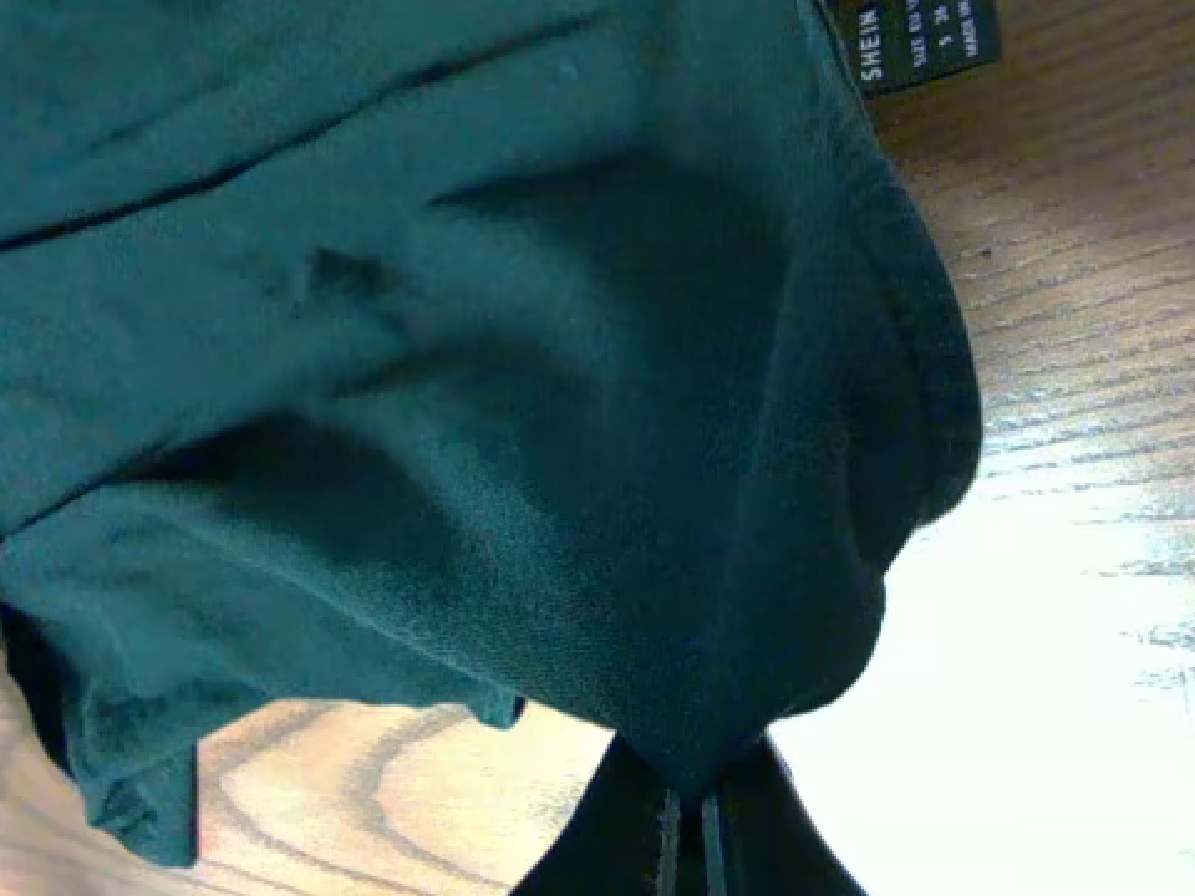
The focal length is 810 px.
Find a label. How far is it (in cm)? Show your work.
Pixel: (912, 41)
Edges: (845, 47), (999, 47)
Apparent span = 999 - 845 = 154 px
Physical span ≈ 3.0 cm
Depth = focal length · physical span / apparent span = 810 · 3.0 / 154 = 15.8 cm
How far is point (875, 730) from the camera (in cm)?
20.0
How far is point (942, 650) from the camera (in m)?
0.188
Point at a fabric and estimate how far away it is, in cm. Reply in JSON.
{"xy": [441, 387], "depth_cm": 22.2}
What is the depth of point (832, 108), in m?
0.162
